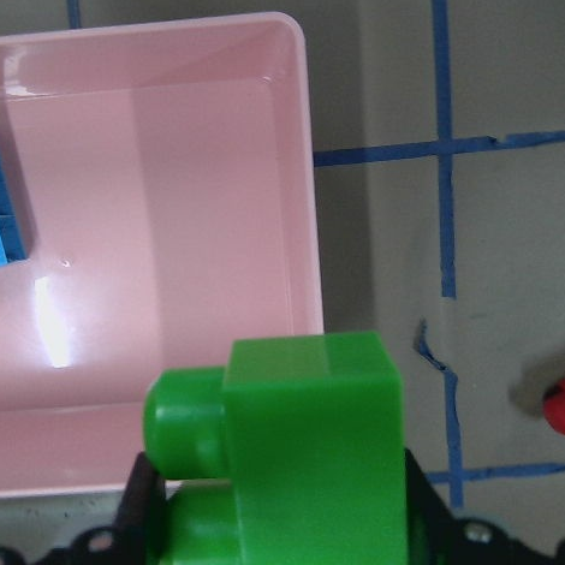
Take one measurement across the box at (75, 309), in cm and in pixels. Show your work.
Real span: about 24.1 cm
Edge pixels: (58, 33), (87, 491)
Apparent span = sqrt((87 - 58)^2 + (491 - 33)^2) = 459 px
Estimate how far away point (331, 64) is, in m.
0.375
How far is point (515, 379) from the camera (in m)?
0.403
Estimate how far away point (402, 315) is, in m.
0.398
